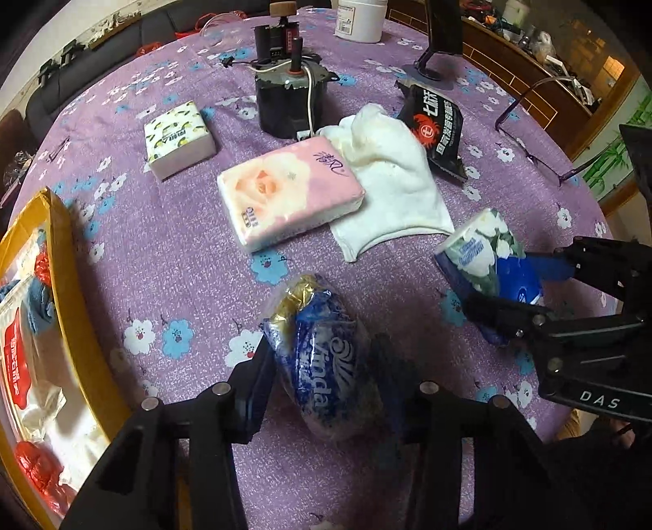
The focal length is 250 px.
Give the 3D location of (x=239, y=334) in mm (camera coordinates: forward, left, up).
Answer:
(130, 47, -33)

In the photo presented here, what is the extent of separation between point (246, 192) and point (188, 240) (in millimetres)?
54

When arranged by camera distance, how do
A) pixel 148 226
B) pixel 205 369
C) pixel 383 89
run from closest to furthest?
pixel 205 369 → pixel 148 226 → pixel 383 89

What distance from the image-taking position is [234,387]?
0.079 m

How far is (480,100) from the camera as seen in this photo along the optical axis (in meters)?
0.264

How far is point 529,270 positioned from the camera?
0.123 m

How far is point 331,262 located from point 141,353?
0.134m

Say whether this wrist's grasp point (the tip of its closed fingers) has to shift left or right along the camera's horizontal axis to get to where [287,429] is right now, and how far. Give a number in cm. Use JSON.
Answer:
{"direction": "left", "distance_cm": 2.0}

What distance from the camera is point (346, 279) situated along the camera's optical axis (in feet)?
0.481

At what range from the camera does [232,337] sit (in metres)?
0.129

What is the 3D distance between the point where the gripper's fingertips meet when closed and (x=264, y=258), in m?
0.059

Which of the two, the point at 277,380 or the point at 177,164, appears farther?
the point at 177,164

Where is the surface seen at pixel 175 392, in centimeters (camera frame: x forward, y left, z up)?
(11.4, 8.6, -6.8)

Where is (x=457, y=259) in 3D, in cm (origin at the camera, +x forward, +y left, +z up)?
(12.9, -7.5, 0.9)

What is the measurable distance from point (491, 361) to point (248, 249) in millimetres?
168

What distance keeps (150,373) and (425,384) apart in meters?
0.147

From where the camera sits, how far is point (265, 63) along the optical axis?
0.485 ft

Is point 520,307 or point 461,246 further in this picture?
point 461,246

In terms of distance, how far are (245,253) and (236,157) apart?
85 millimetres

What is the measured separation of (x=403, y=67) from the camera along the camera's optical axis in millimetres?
269

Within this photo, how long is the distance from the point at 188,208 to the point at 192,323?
83mm

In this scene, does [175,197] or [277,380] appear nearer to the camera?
[277,380]

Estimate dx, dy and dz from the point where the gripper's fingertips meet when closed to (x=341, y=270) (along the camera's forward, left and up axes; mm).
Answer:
(18, -10, 37)

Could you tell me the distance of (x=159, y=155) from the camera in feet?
0.472

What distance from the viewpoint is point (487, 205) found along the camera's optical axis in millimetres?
179

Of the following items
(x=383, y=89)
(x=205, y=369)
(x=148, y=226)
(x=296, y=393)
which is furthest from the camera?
(x=383, y=89)

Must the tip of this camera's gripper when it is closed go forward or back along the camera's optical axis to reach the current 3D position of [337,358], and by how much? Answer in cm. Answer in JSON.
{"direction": "back", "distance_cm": 2.9}
